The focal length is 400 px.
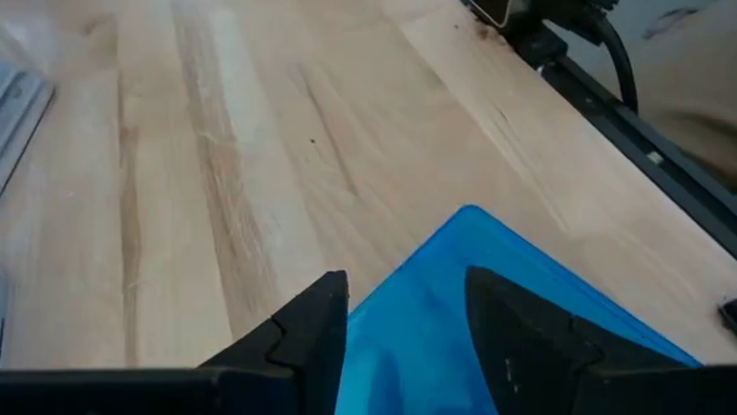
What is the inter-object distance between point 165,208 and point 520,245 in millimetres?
175

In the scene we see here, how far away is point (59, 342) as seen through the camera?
17.9 cm

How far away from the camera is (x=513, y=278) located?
0.493 ft

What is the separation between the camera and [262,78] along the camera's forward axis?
0.26 m

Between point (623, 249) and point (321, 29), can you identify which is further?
point (321, 29)

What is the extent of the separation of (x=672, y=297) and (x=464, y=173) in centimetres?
9.3

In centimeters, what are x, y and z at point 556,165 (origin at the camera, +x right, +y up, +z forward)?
(8.5, 1.9, 18.2)

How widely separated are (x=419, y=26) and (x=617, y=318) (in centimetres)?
20.1

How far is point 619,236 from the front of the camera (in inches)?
6.27

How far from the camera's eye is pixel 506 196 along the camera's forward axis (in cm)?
17.8

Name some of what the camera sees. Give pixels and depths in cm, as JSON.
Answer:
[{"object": "blue case", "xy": [425, 310], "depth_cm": 15.1}]

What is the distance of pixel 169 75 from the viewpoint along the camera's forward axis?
10.93 inches

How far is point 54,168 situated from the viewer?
0.25 m

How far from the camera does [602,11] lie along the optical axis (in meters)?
0.18

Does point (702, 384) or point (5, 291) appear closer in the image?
point (702, 384)

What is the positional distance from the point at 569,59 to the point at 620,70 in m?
0.03

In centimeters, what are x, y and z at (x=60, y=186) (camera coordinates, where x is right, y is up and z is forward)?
(-18.3, 1.2, 23.6)

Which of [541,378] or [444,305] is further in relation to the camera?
[444,305]
